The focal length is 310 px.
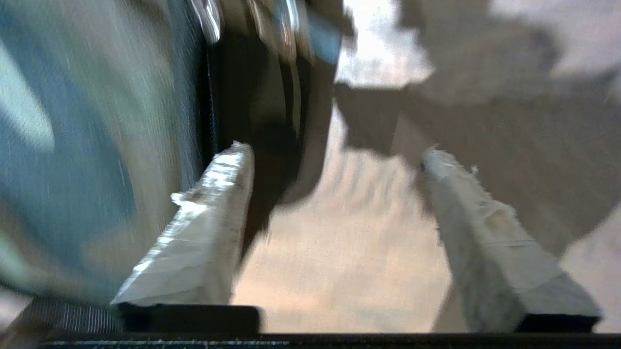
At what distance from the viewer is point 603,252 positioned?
29.4 centimetres

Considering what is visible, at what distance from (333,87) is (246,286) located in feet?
0.884

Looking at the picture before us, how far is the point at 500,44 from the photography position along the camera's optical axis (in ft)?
0.780

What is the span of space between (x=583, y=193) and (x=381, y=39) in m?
0.226

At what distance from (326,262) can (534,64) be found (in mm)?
270

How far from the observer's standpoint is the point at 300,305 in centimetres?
39.6

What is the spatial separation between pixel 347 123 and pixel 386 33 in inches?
3.12

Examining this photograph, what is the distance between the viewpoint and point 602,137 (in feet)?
0.833

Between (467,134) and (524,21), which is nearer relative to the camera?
(524,21)

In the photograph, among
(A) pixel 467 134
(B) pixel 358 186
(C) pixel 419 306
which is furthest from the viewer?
(C) pixel 419 306

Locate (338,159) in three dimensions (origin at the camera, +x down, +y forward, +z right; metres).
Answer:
(-0.016, 0.299, 0.025)

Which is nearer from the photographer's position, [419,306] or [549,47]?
[549,47]

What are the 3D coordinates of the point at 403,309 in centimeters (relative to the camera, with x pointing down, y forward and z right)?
(15.8, 37.1, 10.9)

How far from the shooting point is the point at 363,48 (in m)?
0.252

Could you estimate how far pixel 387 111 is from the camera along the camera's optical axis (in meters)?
0.272

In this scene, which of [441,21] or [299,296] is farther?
[299,296]

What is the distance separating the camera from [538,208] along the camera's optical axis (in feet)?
0.943

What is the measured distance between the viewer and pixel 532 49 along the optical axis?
23.5cm

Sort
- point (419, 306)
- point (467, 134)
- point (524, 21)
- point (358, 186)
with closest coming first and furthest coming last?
point (524, 21) < point (467, 134) < point (358, 186) < point (419, 306)

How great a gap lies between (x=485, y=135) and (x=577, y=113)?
6.9cm

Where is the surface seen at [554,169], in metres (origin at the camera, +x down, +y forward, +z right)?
(-0.007, 0.271, 0.212)

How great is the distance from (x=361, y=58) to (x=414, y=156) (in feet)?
0.323

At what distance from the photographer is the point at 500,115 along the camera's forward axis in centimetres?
25.9
